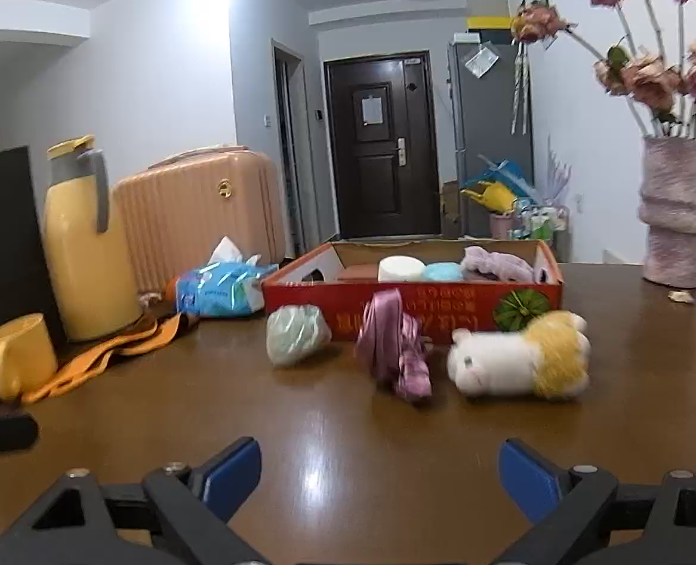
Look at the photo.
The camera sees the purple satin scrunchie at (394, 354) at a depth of 36 cm.
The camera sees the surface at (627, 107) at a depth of 115 cm.
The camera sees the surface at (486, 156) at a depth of 298 cm.
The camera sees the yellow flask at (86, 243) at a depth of 59 cm.
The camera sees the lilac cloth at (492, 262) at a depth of 58 cm.
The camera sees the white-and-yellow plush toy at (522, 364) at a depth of 32 cm.
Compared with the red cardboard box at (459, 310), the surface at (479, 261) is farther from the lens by 14 cm.
